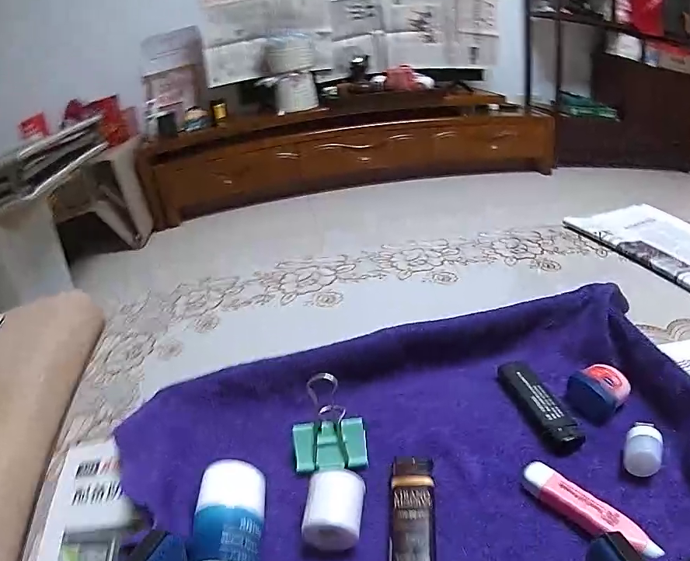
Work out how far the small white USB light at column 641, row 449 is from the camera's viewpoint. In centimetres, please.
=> 21.1 cm
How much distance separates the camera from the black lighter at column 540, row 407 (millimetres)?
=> 262 mm
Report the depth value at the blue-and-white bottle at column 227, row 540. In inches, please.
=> 7.4 in
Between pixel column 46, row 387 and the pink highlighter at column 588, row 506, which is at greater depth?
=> pixel column 46, row 387
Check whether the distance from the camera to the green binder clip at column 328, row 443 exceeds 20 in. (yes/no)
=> no
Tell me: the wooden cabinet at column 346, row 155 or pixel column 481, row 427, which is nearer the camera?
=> pixel column 481, row 427
